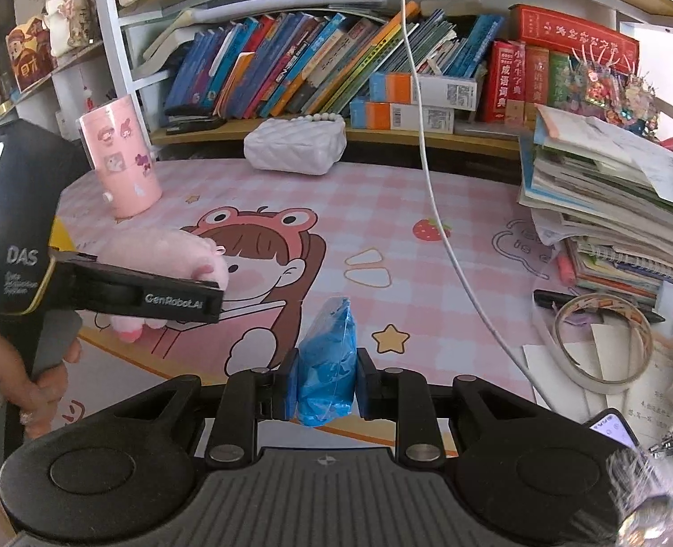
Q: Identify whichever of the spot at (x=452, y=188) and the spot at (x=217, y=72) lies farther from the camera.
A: The spot at (x=217, y=72)
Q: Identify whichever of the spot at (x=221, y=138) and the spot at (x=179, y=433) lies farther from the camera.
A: The spot at (x=221, y=138)
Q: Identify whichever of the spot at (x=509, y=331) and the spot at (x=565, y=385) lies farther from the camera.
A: The spot at (x=509, y=331)
